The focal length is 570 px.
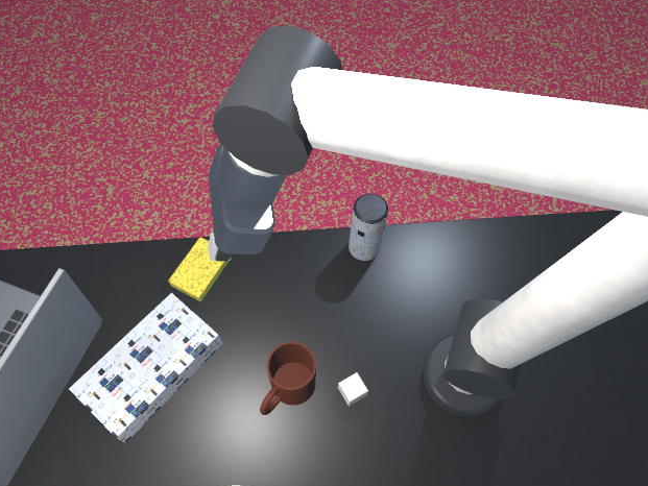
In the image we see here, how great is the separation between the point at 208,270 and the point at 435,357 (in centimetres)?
38.3

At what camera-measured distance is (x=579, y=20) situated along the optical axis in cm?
210.1

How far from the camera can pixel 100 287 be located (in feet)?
3.058

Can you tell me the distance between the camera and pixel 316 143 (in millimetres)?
502

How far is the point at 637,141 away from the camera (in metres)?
0.369

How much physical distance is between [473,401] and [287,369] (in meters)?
0.279

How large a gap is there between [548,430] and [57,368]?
717 millimetres

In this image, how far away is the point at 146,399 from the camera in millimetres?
804

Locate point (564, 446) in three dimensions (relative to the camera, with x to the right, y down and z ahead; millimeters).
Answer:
(351, 298, 827)

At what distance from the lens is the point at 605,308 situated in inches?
19.35

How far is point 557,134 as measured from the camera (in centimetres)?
39.1

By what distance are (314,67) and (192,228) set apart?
122.7cm

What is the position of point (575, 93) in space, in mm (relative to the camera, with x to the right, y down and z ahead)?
(849, -505, 1937)

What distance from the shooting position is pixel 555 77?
196.9 centimetres
